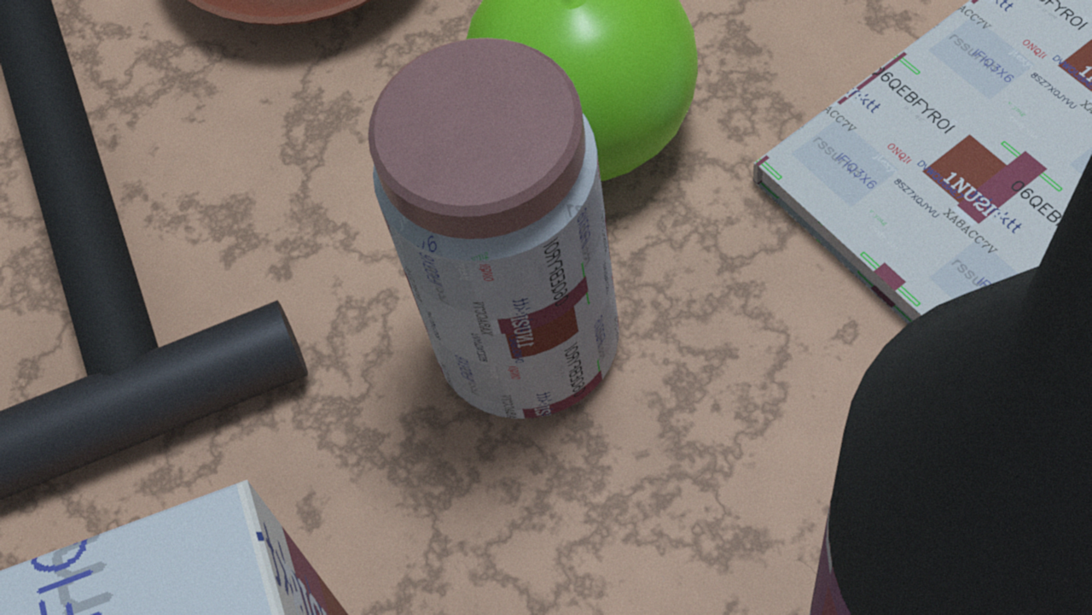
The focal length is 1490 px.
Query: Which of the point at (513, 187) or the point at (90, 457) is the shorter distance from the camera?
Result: The point at (513, 187).
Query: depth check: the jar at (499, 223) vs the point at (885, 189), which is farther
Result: The point at (885, 189).
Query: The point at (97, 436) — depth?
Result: Approximately 47.3 centimetres.
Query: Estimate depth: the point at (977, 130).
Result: Approximately 50.3 centimetres.
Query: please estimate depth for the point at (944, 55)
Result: Approximately 51.8 centimetres.
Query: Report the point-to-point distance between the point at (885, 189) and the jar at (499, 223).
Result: Approximately 17.3 centimetres.
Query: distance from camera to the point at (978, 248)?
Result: Approximately 48.1 centimetres.
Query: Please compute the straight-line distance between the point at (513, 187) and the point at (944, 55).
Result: Approximately 21.4 centimetres.
